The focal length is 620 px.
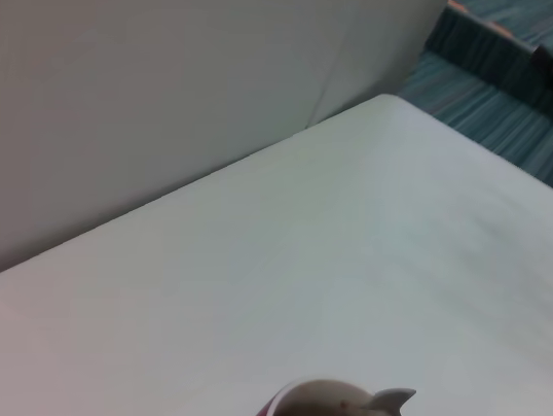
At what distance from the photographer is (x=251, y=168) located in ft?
1.959

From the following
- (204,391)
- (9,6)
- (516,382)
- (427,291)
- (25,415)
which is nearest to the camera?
(9,6)

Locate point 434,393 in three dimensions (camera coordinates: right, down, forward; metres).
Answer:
(0.113, 0.133, 0.448)

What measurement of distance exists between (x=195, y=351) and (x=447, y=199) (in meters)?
0.377

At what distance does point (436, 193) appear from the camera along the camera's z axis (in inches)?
26.88

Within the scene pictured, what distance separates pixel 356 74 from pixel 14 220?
44.7cm

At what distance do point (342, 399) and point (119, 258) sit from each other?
204 mm

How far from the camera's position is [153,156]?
0.482 m

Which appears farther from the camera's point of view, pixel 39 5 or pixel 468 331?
pixel 468 331

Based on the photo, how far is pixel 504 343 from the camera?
0.519 meters

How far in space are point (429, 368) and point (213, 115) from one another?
0.261m

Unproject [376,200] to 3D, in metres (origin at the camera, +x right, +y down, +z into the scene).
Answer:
(0.101, -0.008, 0.629)

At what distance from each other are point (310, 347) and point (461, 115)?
4.467ft

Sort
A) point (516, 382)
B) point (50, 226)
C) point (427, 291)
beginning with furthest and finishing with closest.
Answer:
point (427, 291)
point (516, 382)
point (50, 226)

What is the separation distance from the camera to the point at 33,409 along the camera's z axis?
0.345m

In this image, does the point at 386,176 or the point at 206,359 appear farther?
the point at 386,176

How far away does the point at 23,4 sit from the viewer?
30.1 centimetres

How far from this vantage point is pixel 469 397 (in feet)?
1.498

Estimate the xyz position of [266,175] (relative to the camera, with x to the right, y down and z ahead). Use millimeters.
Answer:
(-9, -31, 597)

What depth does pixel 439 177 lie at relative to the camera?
714 mm

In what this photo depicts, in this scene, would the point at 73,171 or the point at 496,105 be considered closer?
the point at 73,171

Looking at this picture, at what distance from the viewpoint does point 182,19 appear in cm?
40.6

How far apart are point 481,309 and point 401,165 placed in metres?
0.214
